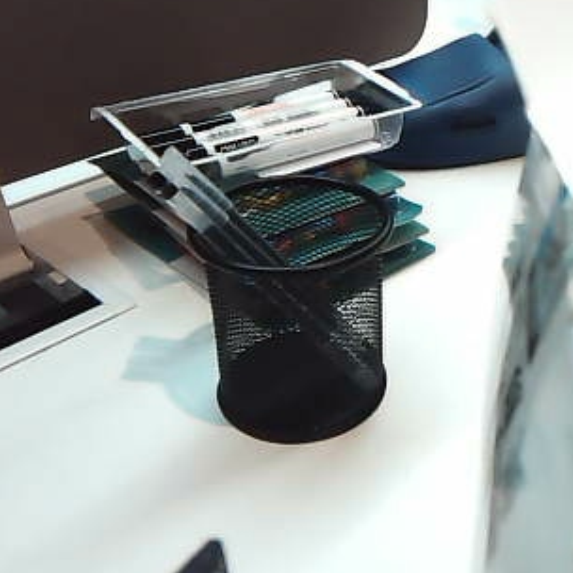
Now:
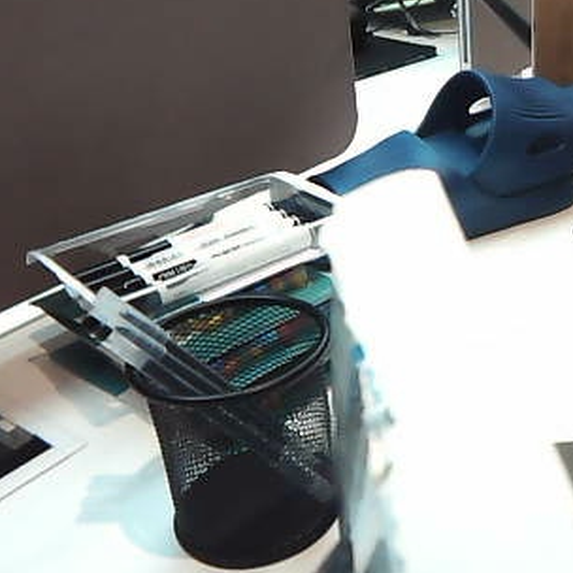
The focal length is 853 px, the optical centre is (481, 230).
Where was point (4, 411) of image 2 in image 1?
[57, 264]
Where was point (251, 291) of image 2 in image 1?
[313, 174]
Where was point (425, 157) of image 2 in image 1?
[497, 63]
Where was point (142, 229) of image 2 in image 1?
[206, 99]
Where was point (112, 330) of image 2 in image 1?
[177, 190]
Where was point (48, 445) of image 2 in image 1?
[97, 302]
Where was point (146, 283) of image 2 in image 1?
[207, 153]
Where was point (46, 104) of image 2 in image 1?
out of view
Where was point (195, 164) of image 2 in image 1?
[261, 44]
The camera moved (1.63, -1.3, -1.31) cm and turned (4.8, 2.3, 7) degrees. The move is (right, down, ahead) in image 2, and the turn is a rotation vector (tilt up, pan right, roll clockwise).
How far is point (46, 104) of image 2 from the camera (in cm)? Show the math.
Match in image 1: out of view, so can't triangulate
Depth ≈ 56.8 cm
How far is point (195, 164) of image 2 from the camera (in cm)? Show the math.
Match in image 1: (261, 44)
Lens distortion: small
With the camera's turn undone = (261, 44) rotated by (-4.8, -2.3, -7) degrees = (211, 146)
Disparity in y = 146 - 164 = -18 px
Pixels from centre = 146 - 230 = -84 px
Depth = (focal length · move down - pixels from centre · move ahead) / disparity = (853 · (-1.3) - (-84) · (-1.31)) / (-18) = (-1108.9 - 110.04) / (-18) = -1218.94 / (-18) = 67.7 cm
